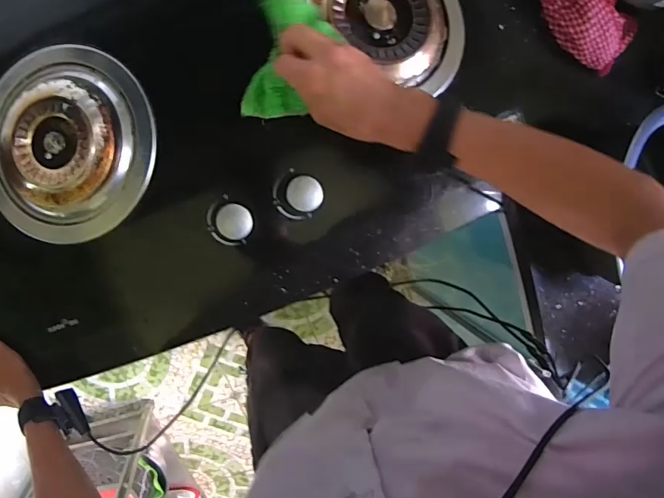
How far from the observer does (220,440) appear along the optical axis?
4.581 ft

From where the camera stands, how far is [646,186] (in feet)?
0.980

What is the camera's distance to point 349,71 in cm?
38.0

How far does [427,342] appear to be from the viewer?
0.607 m

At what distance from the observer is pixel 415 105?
14.99 inches

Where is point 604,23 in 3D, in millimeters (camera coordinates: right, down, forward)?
(390, -290, 507)

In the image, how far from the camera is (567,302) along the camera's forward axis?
641 mm

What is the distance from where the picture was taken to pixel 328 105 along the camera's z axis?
388 millimetres

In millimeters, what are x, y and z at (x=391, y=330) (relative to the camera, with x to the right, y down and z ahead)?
(83, 114, 635)

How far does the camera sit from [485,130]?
365mm

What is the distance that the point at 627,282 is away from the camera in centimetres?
28.5
